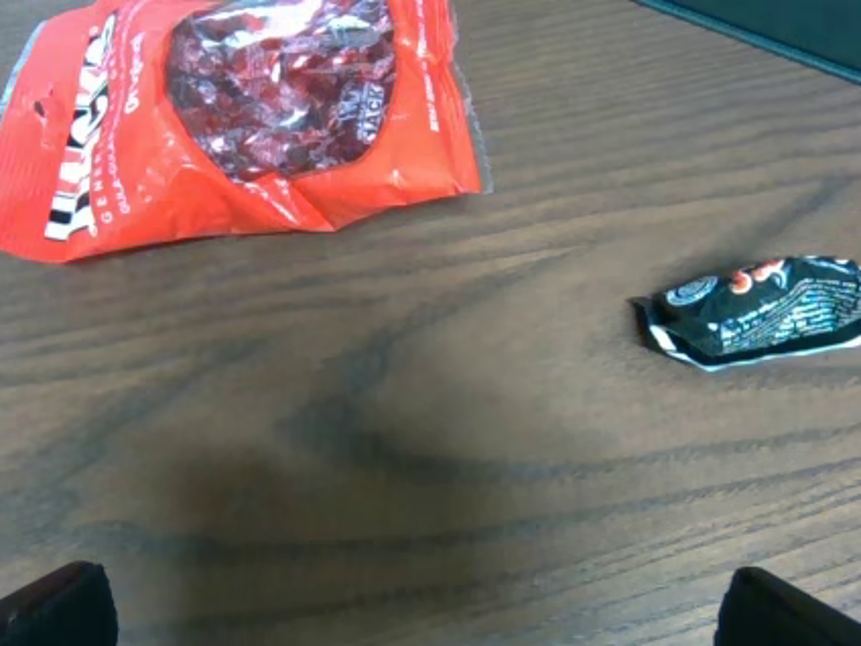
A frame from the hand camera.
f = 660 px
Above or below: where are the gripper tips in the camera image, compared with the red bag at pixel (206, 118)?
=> Below.
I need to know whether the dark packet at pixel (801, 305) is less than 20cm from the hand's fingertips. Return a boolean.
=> True
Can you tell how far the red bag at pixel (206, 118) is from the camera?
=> Approx. 20.2cm.
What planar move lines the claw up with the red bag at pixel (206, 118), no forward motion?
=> 6.2cm left and 5.2cm up.
